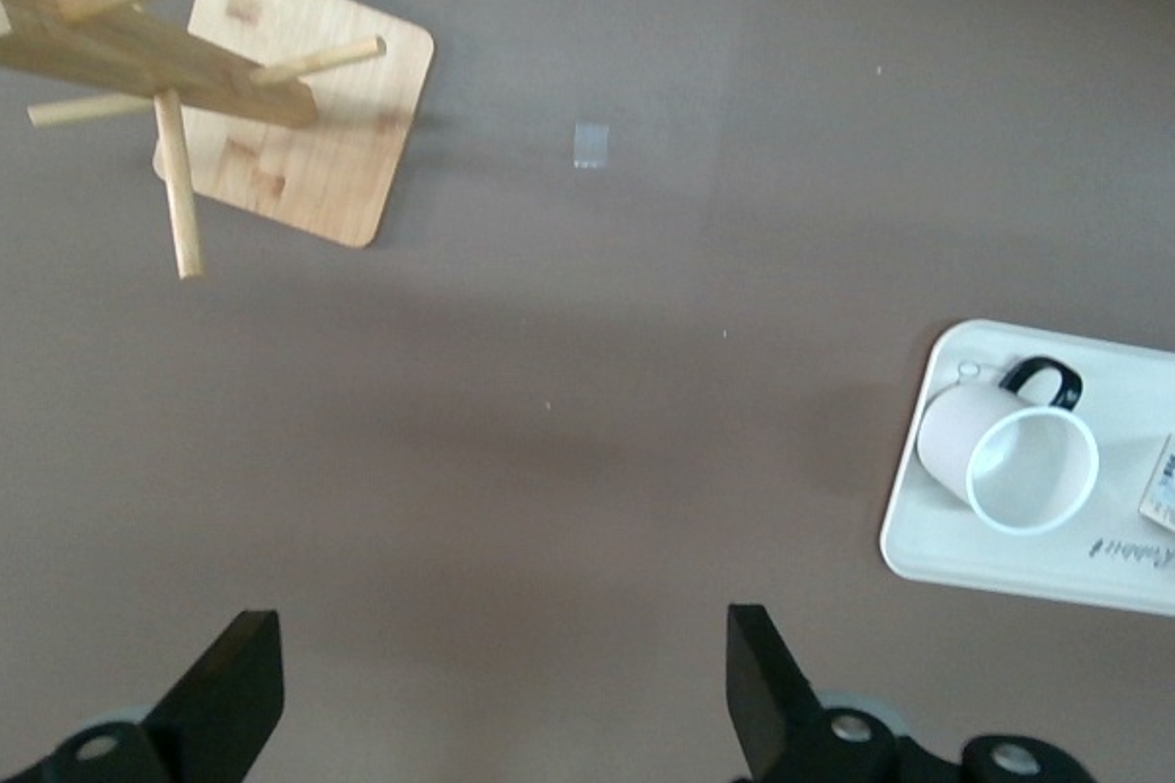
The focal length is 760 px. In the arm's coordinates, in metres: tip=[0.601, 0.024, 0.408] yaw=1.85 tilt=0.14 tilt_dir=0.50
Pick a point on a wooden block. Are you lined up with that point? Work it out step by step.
Wooden block: pixel (319, 178)
Spot straight below the gripper: (525, 299)
Offset right in the image ≈ -0.145 m
Offset up in the image ≈ 0.093 m
Image right, in the arm's axes = (cos(yaw), sin(yaw)) = (cos(1.85), sin(1.85)) = (-0.276, 0.961)
Image up, in the arm's axes = (-sin(yaw), cos(yaw)) = (-0.961, -0.276)
Move = offset right · image right + offset up · image up = -0.145 · (-0.276, 0.961) + 0.093 · (-0.961, -0.276) = (-0.049, -0.165) m
Target = tip + move = (0.601, 0.024) + (-0.049, -0.165) = (0.552, -0.141) m
Length of the move = √((-0.049)² + (-0.165)²) = 0.172 m
Lined up (within 0.02 m)? 0.172 ≥ 0.02, so no
